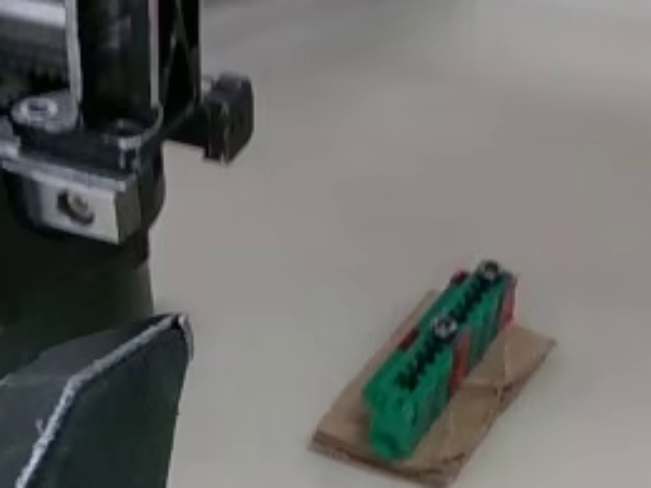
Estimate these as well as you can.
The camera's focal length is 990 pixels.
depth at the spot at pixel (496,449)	186 millimetres
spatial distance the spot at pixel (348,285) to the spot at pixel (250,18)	136 millimetres
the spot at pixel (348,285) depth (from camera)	226 millimetres
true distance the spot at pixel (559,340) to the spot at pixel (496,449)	36 millimetres
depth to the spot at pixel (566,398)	197 millimetres
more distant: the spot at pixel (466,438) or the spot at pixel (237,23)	the spot at pixel (237,23)
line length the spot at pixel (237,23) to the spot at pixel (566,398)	183 millimetres
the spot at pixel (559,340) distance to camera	212 millimetres
